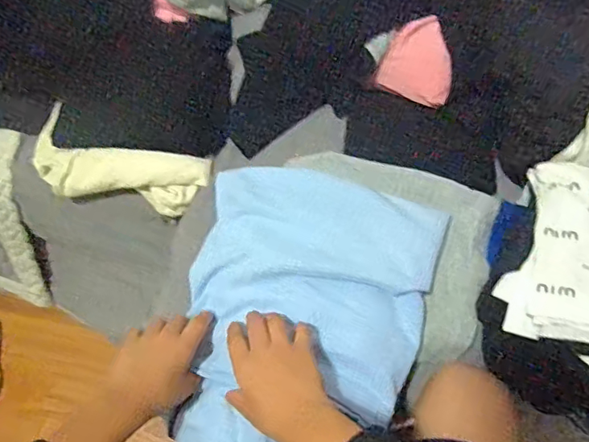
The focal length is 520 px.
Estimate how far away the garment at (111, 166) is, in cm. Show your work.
Edges: (35, 140), (194, 199)
Real size ~ 20.7 cm
Apparent size = sqrt((194 - 35)**2 + (199 - 140)**2) = 170 px
Distance from the camera = focal length * real size / apparent size = 520 * 20.7 / 170 = 63.3 cm
